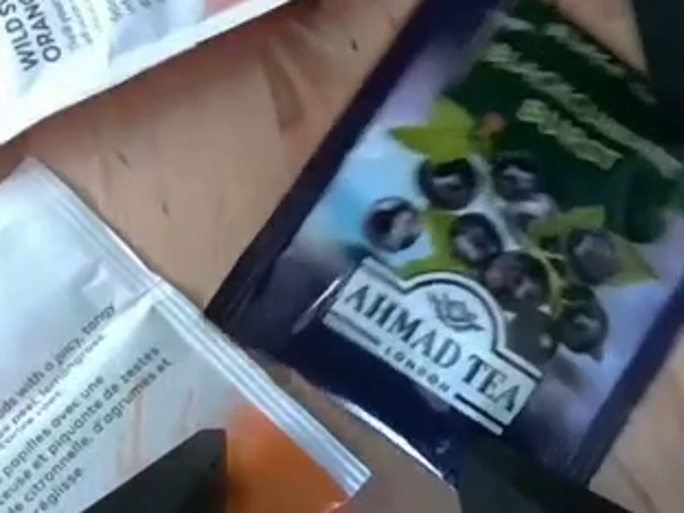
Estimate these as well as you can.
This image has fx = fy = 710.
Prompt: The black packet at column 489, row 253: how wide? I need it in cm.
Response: I'd estimate 6.4 cm.

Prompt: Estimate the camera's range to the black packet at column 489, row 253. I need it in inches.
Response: 4.5 in, roughly.

